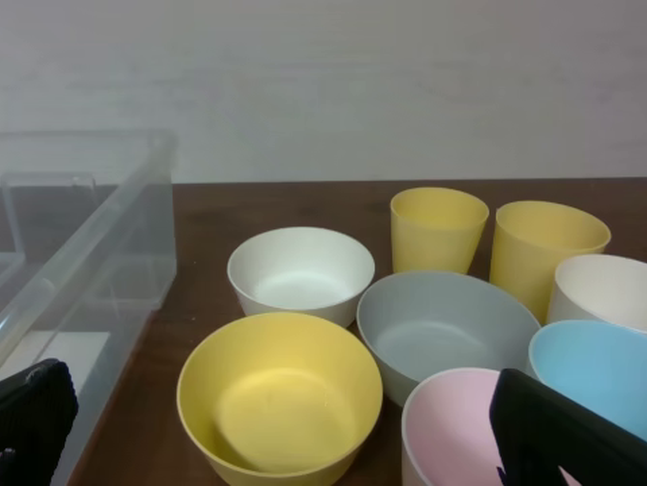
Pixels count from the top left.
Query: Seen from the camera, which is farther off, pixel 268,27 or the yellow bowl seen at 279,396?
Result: pixel 268,27
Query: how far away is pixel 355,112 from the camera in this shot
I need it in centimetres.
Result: 58.0 centimetres
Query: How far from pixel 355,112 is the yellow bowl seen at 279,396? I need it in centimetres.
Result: 40.1 centimetres
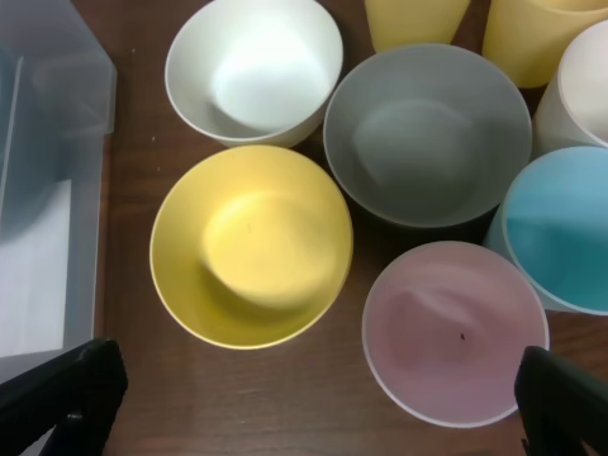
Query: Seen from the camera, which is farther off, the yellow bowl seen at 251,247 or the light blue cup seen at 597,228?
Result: the yellow bowl
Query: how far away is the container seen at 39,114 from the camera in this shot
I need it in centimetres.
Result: 24.0 centimetres
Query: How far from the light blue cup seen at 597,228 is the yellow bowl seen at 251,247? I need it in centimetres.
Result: 20.6 centimetres
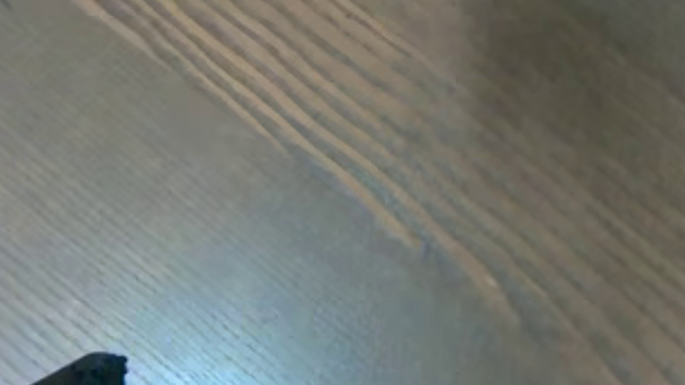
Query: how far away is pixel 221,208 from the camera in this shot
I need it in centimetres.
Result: 35.6 centimetres
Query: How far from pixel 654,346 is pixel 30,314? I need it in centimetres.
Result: 29.4 centimetres
